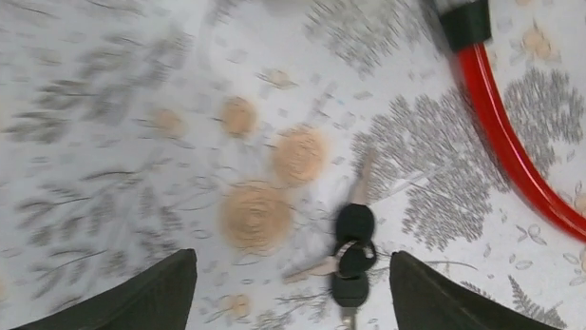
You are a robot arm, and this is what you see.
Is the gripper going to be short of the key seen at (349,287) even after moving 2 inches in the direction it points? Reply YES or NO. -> NO
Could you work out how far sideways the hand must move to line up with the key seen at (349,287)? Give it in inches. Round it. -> 1 inch to the right
